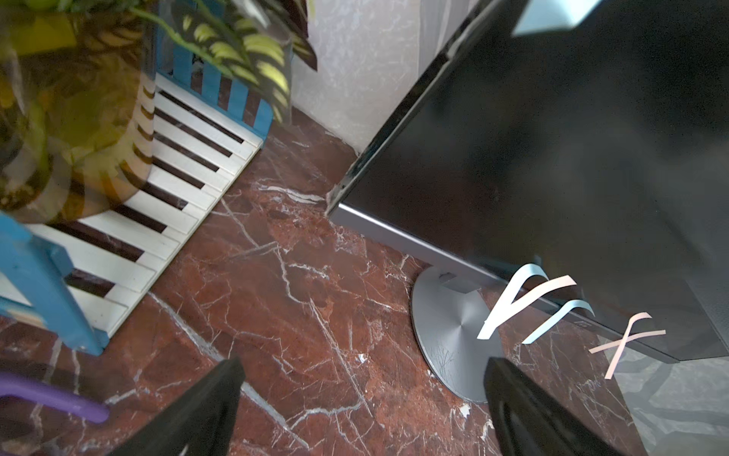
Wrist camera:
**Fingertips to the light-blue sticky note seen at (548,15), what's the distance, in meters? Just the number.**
0.126

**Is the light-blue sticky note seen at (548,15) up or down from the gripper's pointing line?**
up

